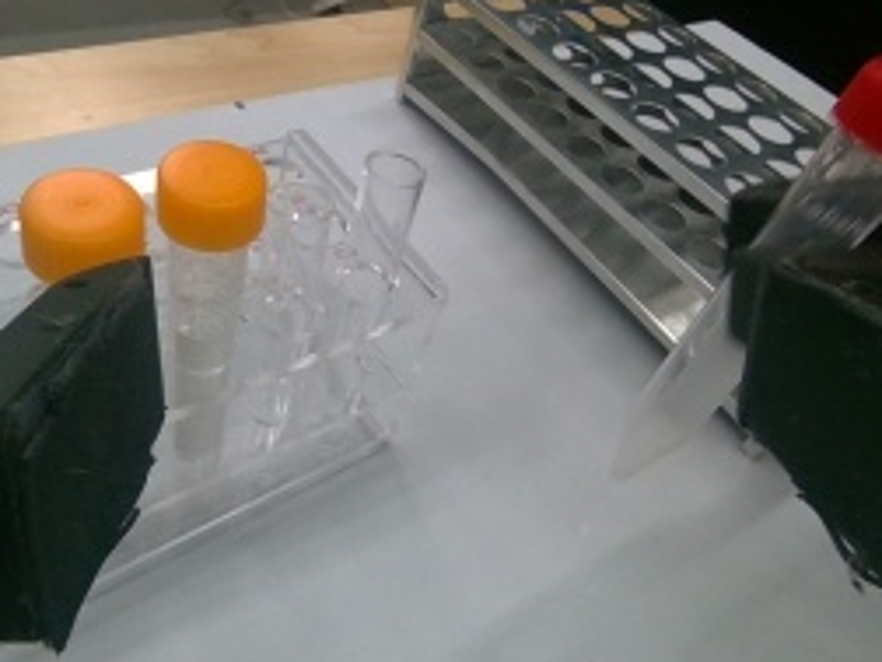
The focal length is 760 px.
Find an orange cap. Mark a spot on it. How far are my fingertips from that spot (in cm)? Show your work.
Where the fingertips would meet: at (441, 304), depth ≈ 11.2 cm
Orange cap: at (211, 176), depth ≈ 14.1 cm
Ahead = object depth - fingertip depth = 14.1 - 11.2 = 2.9 cm
Right of the fingertips ≈ -4.0 cm
Down from the fingertips ≈ -2.3 cm
Total distance = sqrt(ahead^2 + right^2 + down^2) = sqrt(2.9^2 + (-4.0)^2 + (-2.3)^2) = 5.4 cm
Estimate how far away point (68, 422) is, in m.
0.072
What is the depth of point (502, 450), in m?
0.262
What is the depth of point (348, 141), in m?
0.371
